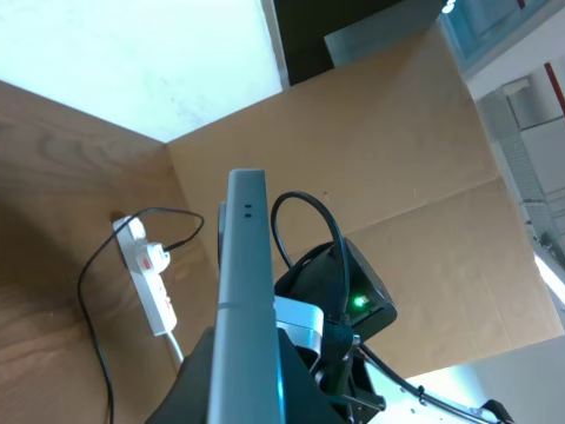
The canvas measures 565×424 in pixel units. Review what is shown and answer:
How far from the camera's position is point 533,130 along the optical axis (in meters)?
3.454

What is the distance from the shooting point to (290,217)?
104.3cm

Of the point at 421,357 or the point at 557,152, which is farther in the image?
the point at 557,152

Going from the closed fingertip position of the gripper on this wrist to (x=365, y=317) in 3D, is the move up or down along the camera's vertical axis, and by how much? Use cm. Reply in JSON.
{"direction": "down", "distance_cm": 4.3}

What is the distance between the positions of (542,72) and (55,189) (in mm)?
4056

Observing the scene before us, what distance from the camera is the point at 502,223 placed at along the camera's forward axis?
3.263 feet

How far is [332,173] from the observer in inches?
40.51

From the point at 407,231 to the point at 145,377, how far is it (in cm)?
72.8

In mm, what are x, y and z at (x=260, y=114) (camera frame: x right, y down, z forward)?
(-61, -264, 1041)

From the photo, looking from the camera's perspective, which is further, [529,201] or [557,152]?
[529,201]

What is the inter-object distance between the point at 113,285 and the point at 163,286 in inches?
4.44

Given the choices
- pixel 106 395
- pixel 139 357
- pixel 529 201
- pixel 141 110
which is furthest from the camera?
pixel 529 201

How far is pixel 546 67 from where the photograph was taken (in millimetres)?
3405

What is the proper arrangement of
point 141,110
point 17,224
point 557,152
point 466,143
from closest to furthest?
point 17,224
point 141,110
point 466,143
point 557,152

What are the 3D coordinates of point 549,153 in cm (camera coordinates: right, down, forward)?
(228.5, -50.2, 344.8)

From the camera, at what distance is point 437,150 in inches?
39.45

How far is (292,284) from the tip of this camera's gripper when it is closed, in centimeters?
18.7

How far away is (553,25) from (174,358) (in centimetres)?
229.6

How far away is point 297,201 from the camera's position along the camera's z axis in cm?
104.0

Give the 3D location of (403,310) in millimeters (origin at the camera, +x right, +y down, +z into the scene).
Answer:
(314, 258, 1028)

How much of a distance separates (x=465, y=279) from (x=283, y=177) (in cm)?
53.8

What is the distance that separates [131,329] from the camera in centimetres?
56.8

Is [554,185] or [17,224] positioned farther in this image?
[554,185]

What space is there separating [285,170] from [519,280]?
65.2cm

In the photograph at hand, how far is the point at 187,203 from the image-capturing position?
107.0 centimetres

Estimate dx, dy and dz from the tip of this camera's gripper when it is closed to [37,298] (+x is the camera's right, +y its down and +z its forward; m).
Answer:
(-0.267, 0.063, 0.312)

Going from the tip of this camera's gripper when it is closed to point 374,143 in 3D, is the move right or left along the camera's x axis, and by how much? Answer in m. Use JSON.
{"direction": "right", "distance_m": 0.245}
